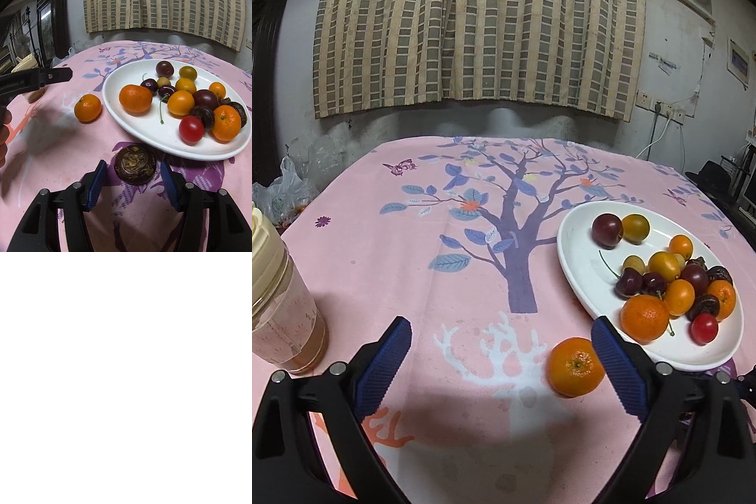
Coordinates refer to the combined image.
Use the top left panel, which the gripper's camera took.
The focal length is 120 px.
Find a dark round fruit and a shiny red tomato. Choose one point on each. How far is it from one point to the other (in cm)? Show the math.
Dark round fruit: pixel (135, 167), depth ≈ 10.4 cm
Shiny red tomato: pixel (191, 129), depth ≈ 11.5 cm
Gap across the image ≈ 6.9 cm
Depth gap = 11.5 - 10.4 = 1.1 cm
Straight-line distance = √(gap across the image² + depth gap²) = √(6.9² + 1.1²) = 7.0 cm
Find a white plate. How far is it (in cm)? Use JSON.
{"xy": [236, 147], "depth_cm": 9.9}
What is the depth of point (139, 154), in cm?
11.5
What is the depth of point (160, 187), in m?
0.111
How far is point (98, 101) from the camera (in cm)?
16.4
